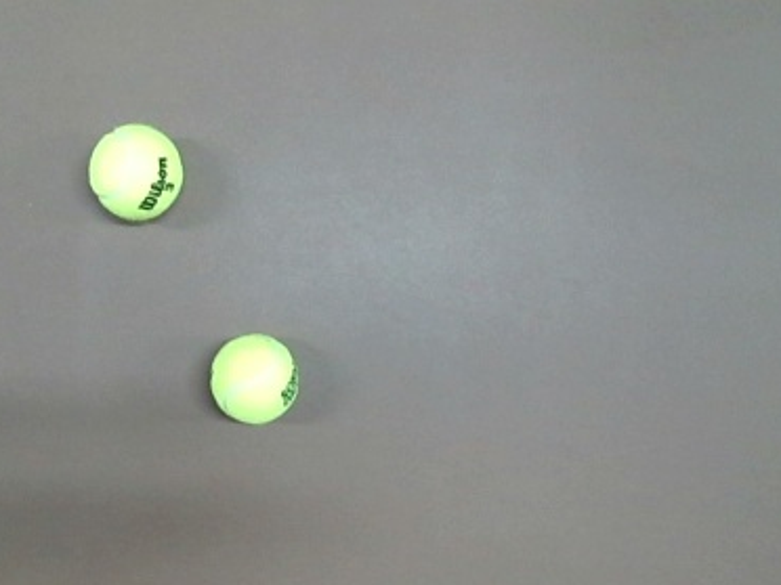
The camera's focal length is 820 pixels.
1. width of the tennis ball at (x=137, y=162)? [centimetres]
6.5 cm
